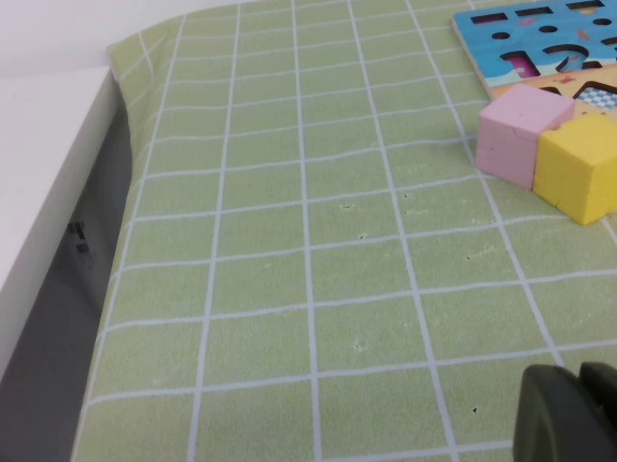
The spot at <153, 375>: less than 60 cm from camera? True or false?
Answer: true
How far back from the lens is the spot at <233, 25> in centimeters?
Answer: 58.1
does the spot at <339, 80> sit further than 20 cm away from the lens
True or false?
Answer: true
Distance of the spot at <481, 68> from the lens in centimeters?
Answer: 45.0
